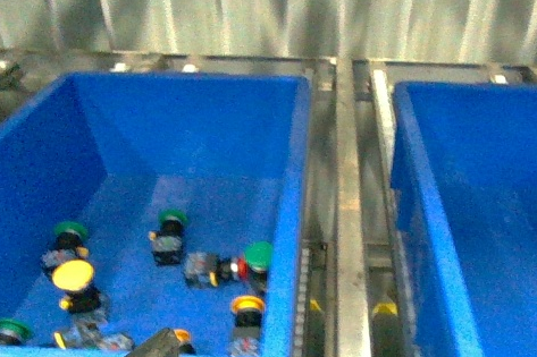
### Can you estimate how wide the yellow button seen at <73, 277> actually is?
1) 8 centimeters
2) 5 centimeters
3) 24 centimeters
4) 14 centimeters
2

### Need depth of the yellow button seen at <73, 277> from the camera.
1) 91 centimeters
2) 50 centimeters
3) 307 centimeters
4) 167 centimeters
2

